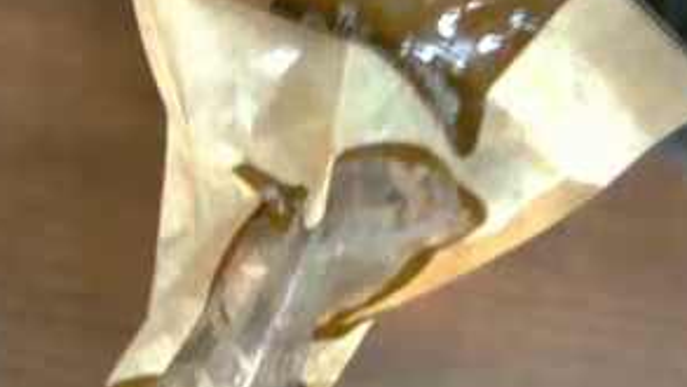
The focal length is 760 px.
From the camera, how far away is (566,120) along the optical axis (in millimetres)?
213

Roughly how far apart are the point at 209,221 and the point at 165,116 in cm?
4.3

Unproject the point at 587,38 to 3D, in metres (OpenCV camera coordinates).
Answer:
(0.060, -0.038, 0.204)

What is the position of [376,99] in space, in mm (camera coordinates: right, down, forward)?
(7, -22, 185)

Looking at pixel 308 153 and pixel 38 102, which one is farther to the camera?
pixel 38 102

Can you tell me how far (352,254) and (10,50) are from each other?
0.366 ft

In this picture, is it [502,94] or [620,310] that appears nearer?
[502,94]

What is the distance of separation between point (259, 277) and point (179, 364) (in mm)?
29

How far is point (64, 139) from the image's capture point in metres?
0.211

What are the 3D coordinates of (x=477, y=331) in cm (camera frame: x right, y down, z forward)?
(4.2, 4.5, 25.0)

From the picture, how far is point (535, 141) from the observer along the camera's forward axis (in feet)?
0.704

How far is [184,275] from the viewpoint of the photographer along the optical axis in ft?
0.607

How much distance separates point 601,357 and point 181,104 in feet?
0.542

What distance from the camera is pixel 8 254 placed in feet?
0.677

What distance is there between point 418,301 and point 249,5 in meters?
0.109

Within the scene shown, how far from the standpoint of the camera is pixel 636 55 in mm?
205

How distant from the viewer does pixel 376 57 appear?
18.5cm

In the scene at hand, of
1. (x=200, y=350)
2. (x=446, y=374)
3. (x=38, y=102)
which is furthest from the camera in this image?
(x=446, y=374)

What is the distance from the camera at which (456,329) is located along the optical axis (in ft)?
0.813

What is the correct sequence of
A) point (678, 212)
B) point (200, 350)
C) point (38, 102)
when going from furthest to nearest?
point (678, 212), point (38, 102), point (200, 350)

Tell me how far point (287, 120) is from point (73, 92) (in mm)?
71

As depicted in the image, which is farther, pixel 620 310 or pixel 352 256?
pixel 620 310

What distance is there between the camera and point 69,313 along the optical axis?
21.2 cm
